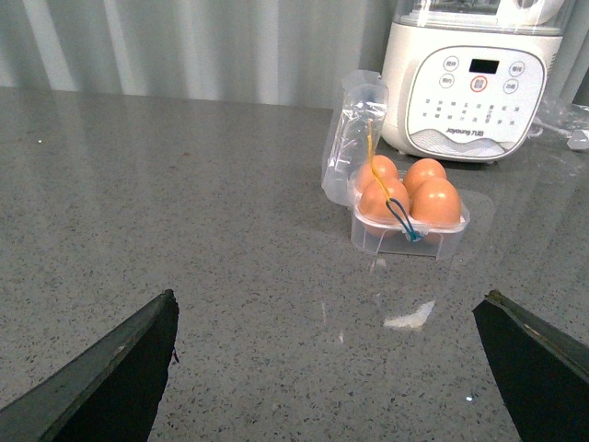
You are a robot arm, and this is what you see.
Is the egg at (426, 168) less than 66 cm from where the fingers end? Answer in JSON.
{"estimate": true}
